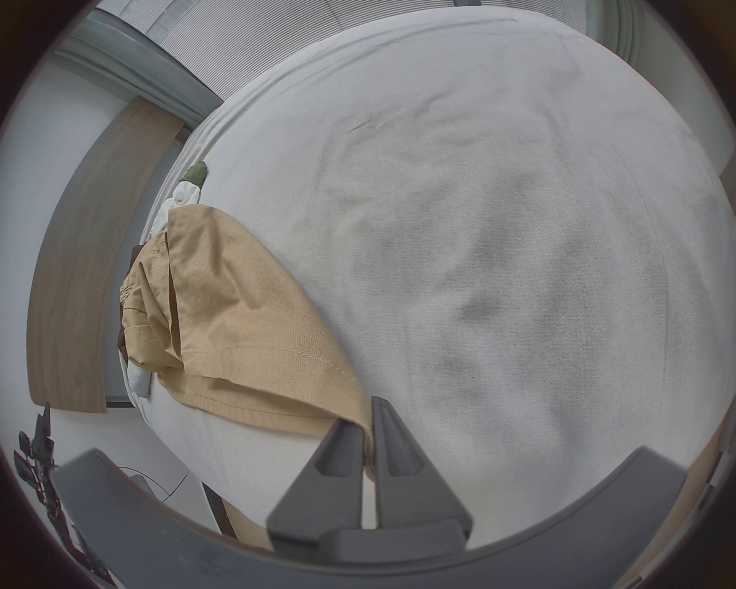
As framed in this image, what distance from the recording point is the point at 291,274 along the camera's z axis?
0.17 metres

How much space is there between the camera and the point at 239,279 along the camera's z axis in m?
0.15

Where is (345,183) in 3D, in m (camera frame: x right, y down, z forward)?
(-0.020, -0.102, 0.166)

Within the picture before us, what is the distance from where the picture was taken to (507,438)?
0.284ft

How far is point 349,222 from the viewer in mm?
156

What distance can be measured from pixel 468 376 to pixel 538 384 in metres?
0.04

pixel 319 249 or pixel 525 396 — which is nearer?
pixel 525 396

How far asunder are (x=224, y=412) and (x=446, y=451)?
19.6 centimetres

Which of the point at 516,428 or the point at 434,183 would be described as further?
the point at 434,183

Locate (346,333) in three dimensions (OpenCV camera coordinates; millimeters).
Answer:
(-15, 27, 139)

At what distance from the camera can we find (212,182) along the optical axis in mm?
300

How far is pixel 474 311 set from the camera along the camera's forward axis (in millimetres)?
109

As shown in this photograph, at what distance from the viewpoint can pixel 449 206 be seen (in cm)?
12.7

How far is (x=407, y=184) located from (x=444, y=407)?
0.16 metres

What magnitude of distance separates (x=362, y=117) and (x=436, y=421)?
0.29m

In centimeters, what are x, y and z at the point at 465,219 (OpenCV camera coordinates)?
(6.6, -5.1, 12.1)

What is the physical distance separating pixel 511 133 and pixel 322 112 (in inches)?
9.47

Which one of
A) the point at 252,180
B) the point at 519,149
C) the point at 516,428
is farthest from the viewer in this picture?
the point at 252,180

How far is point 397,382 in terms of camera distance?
11.8cm

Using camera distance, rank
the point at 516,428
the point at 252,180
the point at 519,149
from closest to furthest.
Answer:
the point at 516,428 → the point at 519,149 → the point at 252,180

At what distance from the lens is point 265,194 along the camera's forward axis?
0.696 ft

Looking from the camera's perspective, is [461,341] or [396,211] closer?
[461,341]

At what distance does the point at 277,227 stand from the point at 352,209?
88 millimetres
